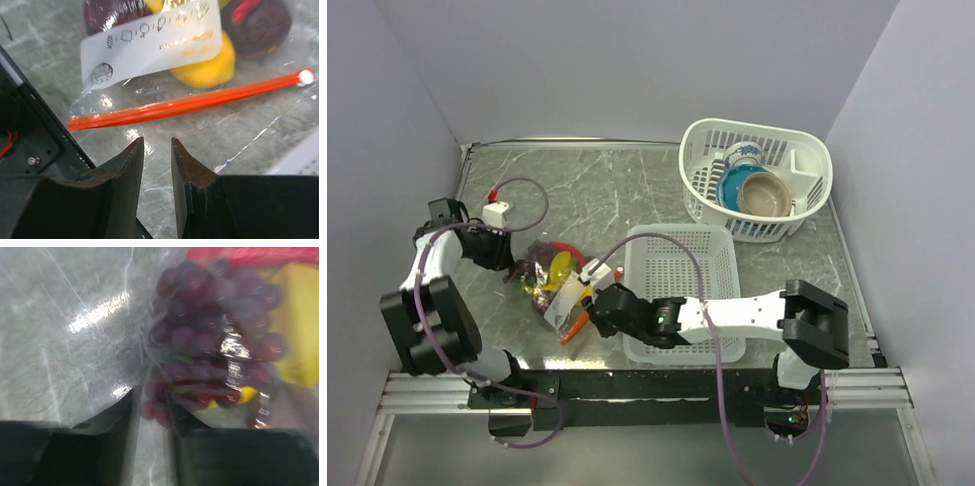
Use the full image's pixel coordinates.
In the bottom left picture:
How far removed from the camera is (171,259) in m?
0.195

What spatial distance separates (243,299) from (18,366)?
0.217 m

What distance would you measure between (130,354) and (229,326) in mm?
119

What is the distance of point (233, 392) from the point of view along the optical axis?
0.129 meters

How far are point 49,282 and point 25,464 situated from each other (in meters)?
0.194

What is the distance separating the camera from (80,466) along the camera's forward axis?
0.201 feet

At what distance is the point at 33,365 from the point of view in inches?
7.93

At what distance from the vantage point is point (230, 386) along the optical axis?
0.129 metres

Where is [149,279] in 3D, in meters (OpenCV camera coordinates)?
(-0.009, -0.089, 0.197)

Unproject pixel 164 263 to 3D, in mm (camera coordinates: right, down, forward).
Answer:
(6, -105, 195)

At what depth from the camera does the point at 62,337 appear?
19.9cm

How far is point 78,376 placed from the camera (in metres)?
0.211

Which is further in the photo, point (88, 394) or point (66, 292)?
point (88, 394)

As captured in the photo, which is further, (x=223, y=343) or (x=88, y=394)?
(x=88, y=394)

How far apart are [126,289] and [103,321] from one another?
0.132 ft

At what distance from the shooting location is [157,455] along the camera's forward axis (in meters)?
0.250

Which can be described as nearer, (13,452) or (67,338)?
(13,452)
